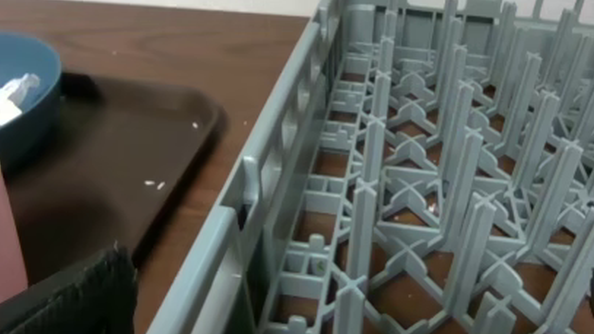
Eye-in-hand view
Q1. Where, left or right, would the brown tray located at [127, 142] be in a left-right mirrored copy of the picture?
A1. right

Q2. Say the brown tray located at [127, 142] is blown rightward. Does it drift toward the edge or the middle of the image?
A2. the middle

